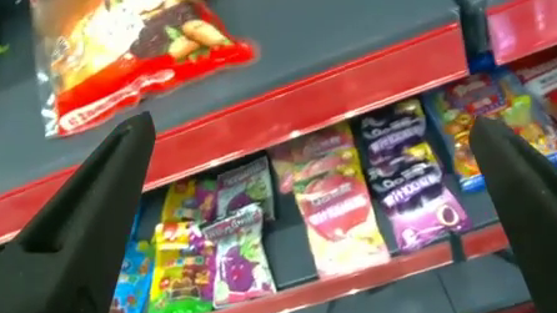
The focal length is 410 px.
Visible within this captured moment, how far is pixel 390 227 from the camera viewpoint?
625 millimetres

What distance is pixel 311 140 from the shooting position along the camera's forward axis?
0.740 meters

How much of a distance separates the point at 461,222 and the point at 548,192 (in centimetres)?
54.9

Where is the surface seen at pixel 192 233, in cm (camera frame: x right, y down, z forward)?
(-15.0, 13.6, 72.5)

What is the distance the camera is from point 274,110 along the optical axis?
0.301 metres

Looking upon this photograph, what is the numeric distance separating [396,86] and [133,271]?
2.014ft

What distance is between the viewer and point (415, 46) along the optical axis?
0.283 metres

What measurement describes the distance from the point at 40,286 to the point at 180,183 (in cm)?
73.0

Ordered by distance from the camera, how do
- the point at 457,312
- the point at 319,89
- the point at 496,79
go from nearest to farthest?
the point at 319,89 < the point at 496,79 < the point at 457,312

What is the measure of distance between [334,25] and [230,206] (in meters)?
0.478

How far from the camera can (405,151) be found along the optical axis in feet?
2.204

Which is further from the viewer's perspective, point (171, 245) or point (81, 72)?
point (171, 245)

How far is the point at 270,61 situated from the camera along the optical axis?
0.309m

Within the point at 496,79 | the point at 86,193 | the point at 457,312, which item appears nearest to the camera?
the point at 86,193

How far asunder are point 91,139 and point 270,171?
0.447 m

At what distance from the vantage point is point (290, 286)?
0.639 m

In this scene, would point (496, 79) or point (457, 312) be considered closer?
point (496, 79)

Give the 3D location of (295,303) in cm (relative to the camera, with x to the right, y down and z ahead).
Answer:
(2.6, 23.3, 65.5)

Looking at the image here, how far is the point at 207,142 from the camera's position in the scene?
313 mm

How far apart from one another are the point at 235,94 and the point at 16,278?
0.782 feet

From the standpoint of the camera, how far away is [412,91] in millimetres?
298

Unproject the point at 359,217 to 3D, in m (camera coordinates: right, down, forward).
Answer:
(0.124, 0.095, 0.636)

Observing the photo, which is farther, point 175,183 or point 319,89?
point 175,183
